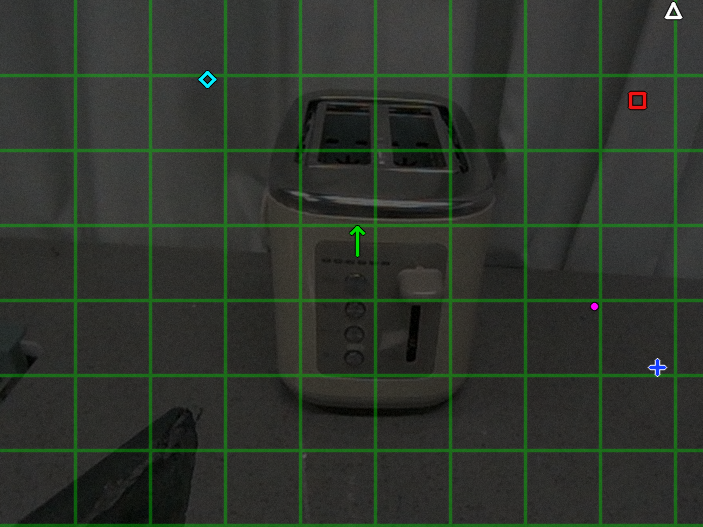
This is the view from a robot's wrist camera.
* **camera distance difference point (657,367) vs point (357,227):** 0.151 m
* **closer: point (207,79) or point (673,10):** point (673,10)
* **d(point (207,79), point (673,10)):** 0.423 m
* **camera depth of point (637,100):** 0.579 m
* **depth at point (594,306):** 0.637 m
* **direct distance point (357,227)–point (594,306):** 0.348 m
